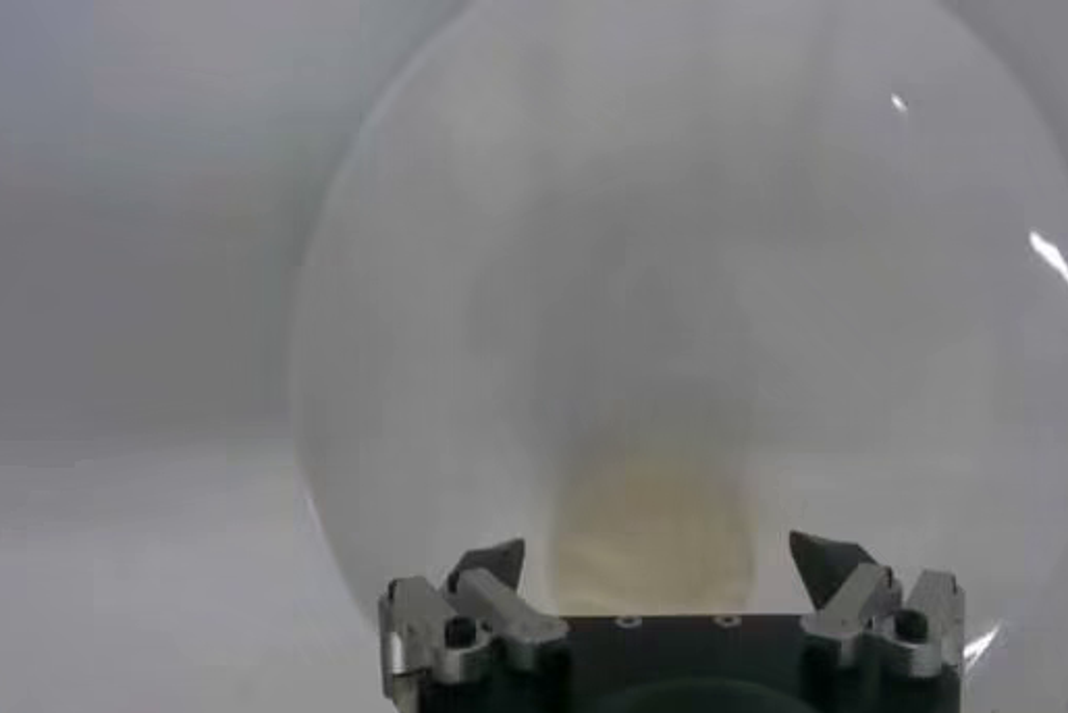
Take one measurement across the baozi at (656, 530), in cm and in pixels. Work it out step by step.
Real size ≈ 8.2 cm
Endpoints: (554, 533), (753, 529)
Size in pixels = √((753 − 554)² + (533 − 529)²) = 199 px
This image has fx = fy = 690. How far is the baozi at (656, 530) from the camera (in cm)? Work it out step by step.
Distance from the camera = focal length × real size ÷ size in pixels = 690 × 8.2 ÷ 199 = 28.4 cm
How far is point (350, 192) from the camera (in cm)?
22.1
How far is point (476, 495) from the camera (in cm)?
25.8
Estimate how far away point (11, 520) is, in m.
0.232
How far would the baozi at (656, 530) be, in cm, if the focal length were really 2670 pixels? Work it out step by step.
Distance from the camera = focal length × real size ÷ size in pixels = 2670 × 8.2 ÷ 199 = 110.0 cm
